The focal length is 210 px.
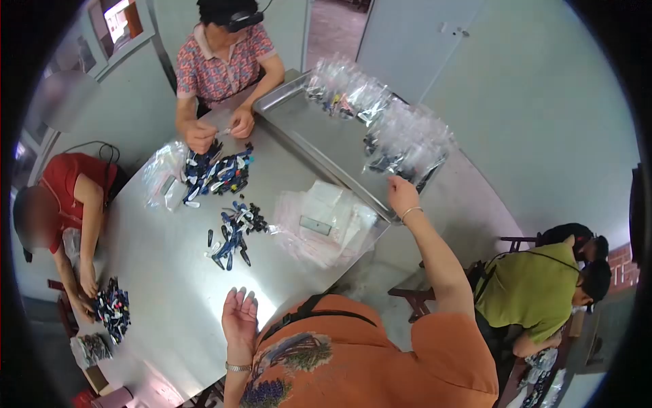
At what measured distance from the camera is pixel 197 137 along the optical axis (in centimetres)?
42.3

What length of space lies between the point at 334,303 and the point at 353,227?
189mm

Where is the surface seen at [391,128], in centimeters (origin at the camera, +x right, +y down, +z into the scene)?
(19.0, -26.2, 57.8)

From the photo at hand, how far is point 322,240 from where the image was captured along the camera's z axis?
495 millimetres

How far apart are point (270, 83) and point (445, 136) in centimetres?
61.8

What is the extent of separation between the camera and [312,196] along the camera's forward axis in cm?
52.9

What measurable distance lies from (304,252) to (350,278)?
819 millimetres

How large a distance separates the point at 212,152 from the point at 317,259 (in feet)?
1.461

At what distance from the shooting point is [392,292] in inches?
48.07

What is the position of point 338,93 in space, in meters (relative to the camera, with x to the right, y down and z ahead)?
(0.031, -0.405, 0.610)

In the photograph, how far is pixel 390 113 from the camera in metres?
0.595

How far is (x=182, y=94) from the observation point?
1.645 feet

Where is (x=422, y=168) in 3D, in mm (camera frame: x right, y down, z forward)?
(283, -141, 581)

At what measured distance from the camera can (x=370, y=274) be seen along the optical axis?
50.07 inches

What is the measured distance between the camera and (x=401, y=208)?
17.92 inches

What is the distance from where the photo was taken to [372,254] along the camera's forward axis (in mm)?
1333

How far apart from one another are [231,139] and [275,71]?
291mm
